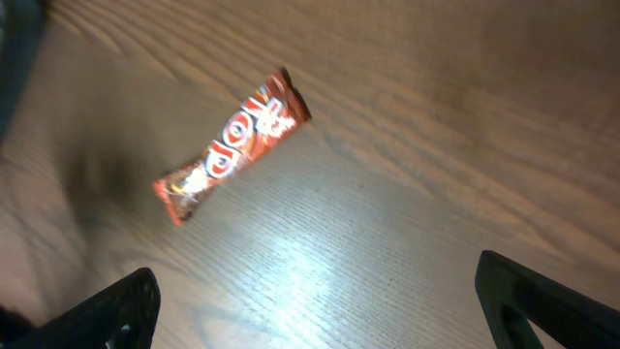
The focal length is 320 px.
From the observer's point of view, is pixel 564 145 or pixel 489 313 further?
pixel 564 145

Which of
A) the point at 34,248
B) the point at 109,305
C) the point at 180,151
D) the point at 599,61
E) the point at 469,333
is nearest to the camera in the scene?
the point at 109,305

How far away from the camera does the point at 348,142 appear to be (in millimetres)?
269

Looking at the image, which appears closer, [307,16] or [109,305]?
[109,305]

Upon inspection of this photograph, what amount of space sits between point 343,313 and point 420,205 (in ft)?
0.39

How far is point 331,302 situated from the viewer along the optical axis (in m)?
0.28

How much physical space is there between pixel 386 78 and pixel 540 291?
0.708 ft

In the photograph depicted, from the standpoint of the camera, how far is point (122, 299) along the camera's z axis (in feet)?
0.24

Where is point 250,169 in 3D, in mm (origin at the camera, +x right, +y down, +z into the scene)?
(-53, -4, 297)

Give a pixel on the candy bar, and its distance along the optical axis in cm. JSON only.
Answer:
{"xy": [232, 145], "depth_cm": 27.7}

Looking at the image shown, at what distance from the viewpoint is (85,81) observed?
347mm

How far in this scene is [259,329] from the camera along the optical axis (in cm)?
30.6

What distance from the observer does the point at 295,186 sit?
28.5 centimetres

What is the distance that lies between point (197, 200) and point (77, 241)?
0.612 feet

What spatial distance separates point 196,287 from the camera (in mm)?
324

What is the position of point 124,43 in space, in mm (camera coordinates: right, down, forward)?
(-193, -137, 328)

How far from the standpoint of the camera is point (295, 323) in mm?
294

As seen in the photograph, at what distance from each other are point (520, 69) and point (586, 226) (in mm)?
123
